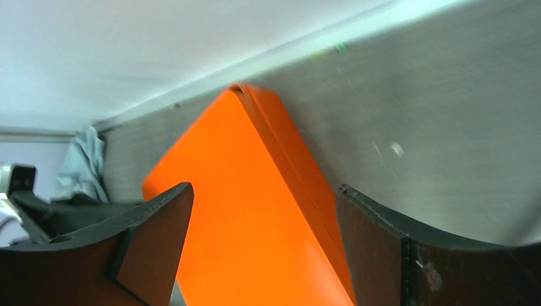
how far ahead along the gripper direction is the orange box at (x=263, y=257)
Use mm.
7 millimeters from the fingertips.
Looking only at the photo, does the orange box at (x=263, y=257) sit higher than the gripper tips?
No.
